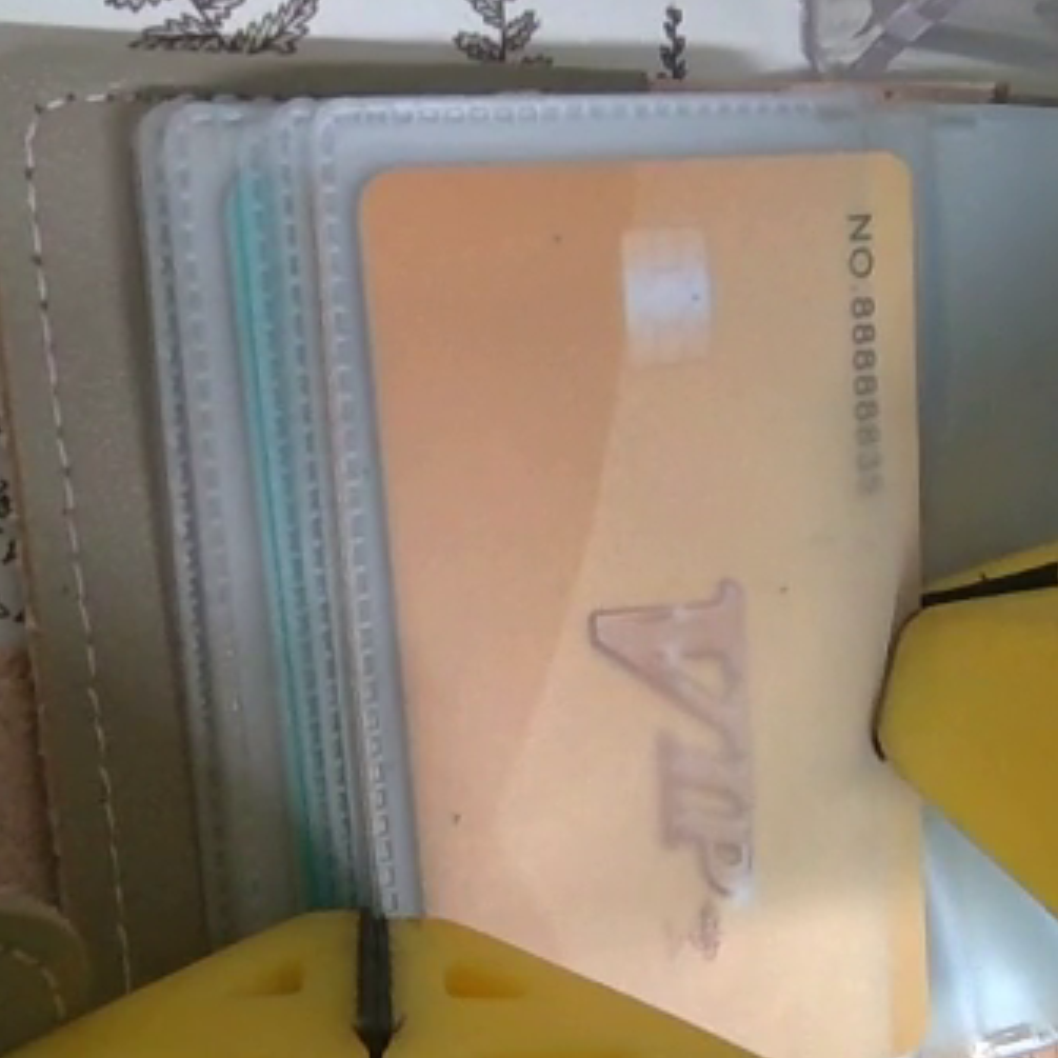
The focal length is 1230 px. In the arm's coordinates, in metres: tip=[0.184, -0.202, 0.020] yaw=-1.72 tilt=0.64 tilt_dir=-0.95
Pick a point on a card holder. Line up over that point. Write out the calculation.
Card holder: pixel (80, 497)
Spot straight below the gripper: (322, 944)
Gap right in the image ≈ -0.021 m
Gap up in the image ≈ 0.037 m
Image right, in the arm's axes = (cos(yaw), sin(yaw)) = (cos(-1.72), sin(-1.72)) = (-0.149, -0.989)
Image up, in the arm's axes = (-sin(yaw), cos(yaw)) = (0.989, -0.149)
Move = gap right · image right + gap up · image up = -0.021 · (-0.149, -0.989) + 0.037 · (0.989, -0.149) = (0.040, 0.015) m
New position = tip + move = (0.184, -0.202) + (0.040, 0.015) = (0.224, -0.187) m
Length of the move = √(0.040² + 0.015²) = 0.043 m
Lined up before moving (within 0.02 m)? 0.043 ≥ 0.02, so no
